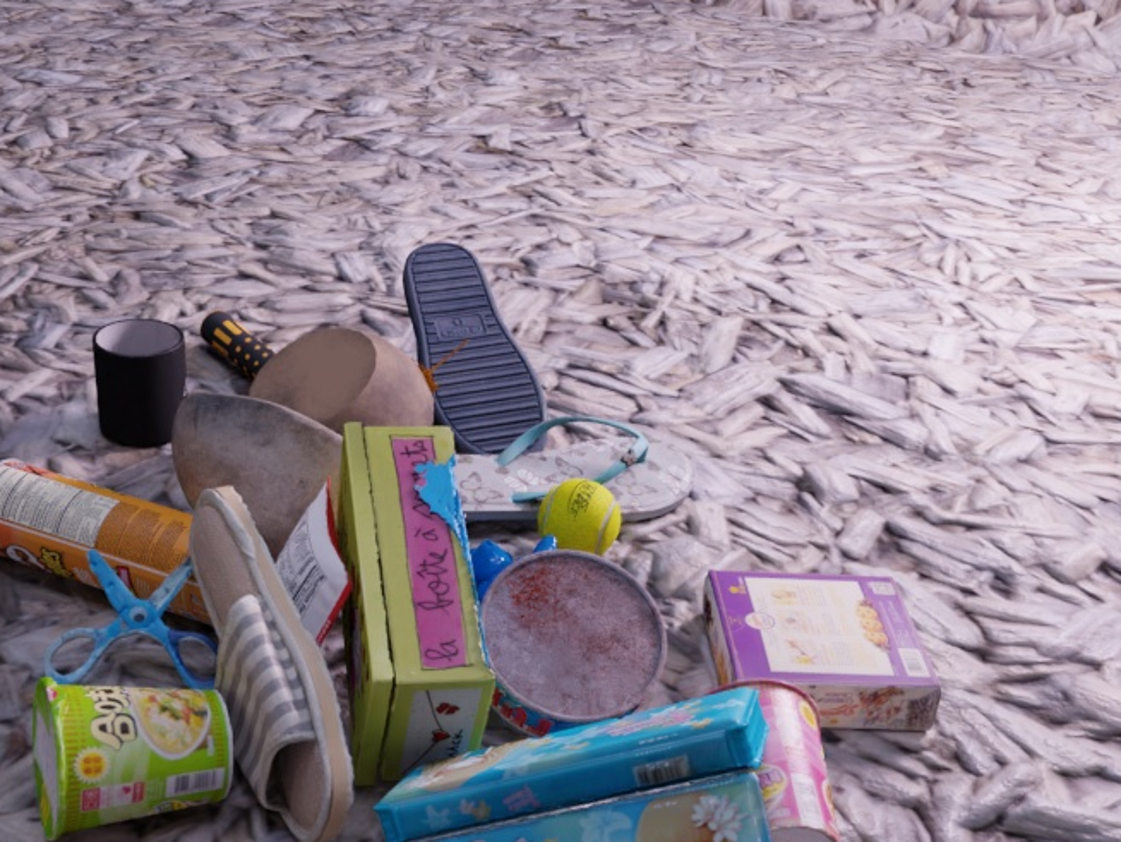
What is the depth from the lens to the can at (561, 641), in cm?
107.3
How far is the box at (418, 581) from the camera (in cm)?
104.4
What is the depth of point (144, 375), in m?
1.35
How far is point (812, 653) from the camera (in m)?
1.12
